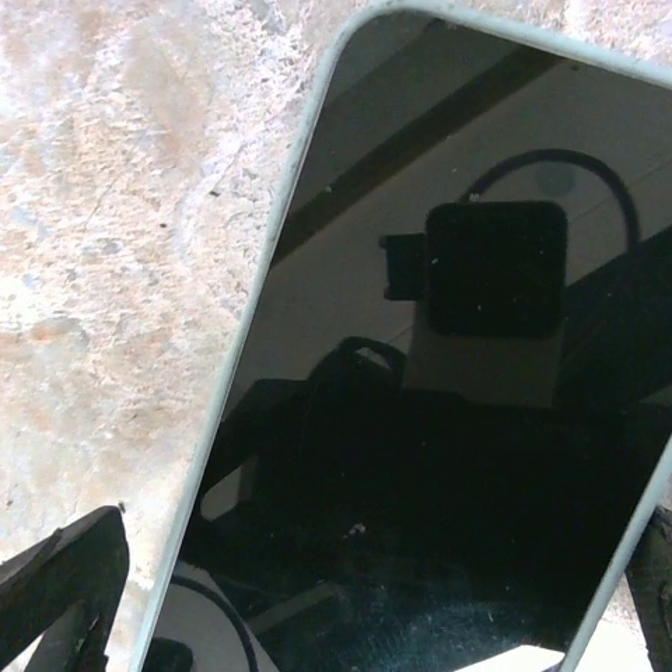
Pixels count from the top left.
Compute the left/right, up/down and forward/back components of the move to the phone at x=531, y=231, in the hand frame. (in metres)
right by 0.024, up by 0.050, forward by 0.015
